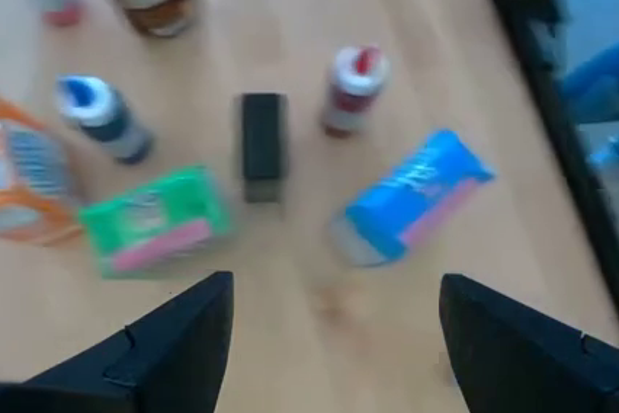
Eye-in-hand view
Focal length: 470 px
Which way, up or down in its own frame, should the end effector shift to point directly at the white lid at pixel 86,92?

up

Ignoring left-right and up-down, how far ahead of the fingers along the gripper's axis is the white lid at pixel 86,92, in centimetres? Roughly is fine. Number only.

19

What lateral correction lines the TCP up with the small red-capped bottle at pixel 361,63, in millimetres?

right by 31

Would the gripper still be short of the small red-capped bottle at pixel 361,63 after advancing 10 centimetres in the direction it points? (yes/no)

yes

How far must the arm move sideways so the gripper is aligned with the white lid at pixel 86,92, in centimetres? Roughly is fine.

left by 13

